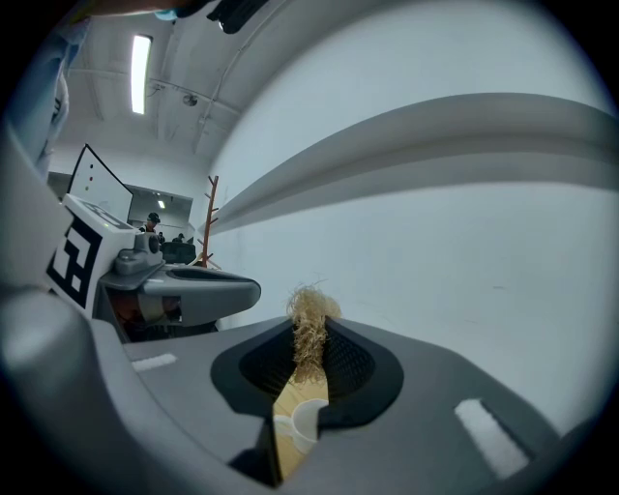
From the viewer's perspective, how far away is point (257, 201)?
0.940 metres

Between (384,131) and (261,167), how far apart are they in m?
0.553

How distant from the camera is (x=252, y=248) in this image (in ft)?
3.047

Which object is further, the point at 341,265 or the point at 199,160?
the point at 199,160

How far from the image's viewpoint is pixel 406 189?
36.0 cm

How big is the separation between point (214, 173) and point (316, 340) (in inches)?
98.64

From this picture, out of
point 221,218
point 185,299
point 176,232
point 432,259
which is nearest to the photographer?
point 185,299

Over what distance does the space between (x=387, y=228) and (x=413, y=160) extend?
0.223 m

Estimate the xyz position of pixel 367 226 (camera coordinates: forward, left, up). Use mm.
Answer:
(437, -175, 57)

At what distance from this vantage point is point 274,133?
62.0cm

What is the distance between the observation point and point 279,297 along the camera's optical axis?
0.696m

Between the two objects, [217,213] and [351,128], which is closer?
[351,128]

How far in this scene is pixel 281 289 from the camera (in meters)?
0.686

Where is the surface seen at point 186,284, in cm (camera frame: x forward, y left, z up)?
(8.3, 8.8, -2.8)

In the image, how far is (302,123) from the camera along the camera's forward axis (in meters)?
0.473

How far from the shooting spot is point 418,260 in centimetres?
32.9

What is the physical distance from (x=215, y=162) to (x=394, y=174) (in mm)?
2723
